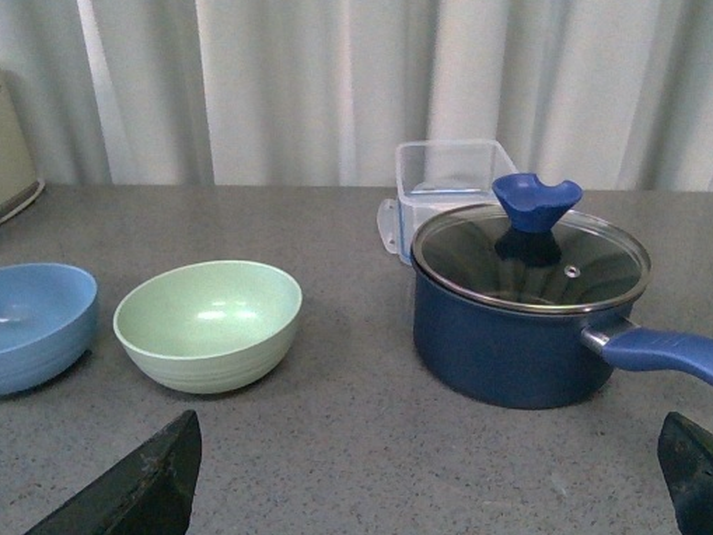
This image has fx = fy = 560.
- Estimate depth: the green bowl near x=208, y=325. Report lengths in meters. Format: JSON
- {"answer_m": 0.463}
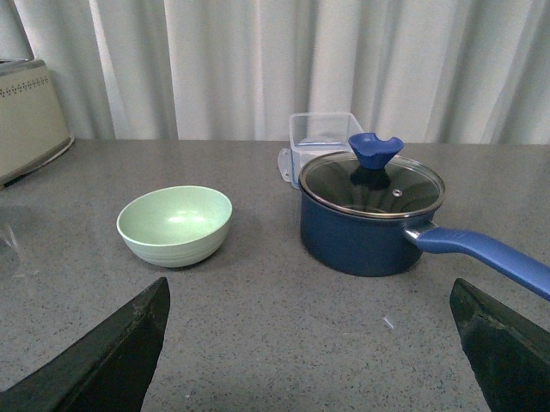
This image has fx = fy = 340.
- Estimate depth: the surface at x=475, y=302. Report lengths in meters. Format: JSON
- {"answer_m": 0.089}
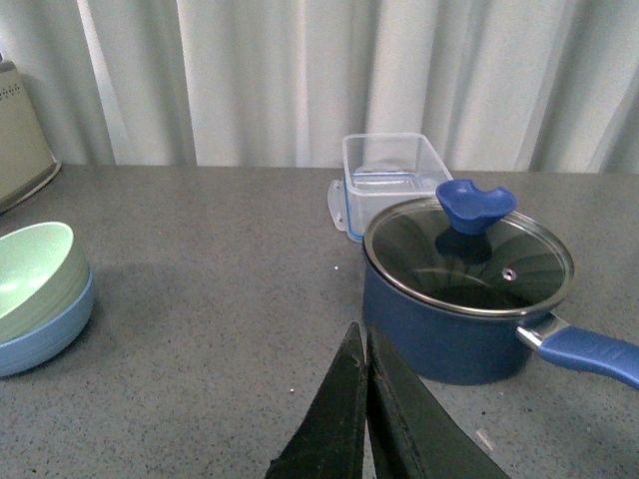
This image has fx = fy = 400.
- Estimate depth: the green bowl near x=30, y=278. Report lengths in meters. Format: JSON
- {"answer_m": 0.380}
